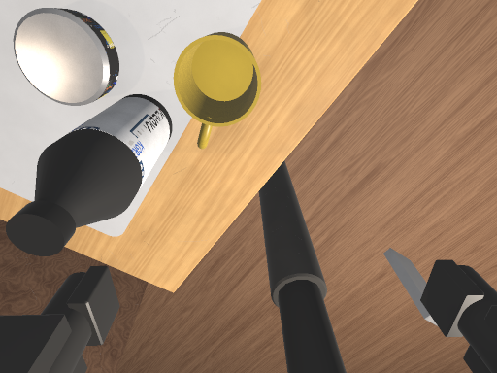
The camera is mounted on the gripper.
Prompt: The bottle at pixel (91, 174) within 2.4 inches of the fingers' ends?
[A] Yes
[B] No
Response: B

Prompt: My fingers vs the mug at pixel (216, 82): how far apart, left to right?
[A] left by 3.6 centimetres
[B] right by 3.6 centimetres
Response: A

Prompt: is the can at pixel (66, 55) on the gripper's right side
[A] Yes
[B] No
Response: B

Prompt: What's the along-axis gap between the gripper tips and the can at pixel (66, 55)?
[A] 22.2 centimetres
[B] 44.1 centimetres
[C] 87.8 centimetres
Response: A

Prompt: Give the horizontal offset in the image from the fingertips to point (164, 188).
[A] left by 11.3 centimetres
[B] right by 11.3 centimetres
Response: A

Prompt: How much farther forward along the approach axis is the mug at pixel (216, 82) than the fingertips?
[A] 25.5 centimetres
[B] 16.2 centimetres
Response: A

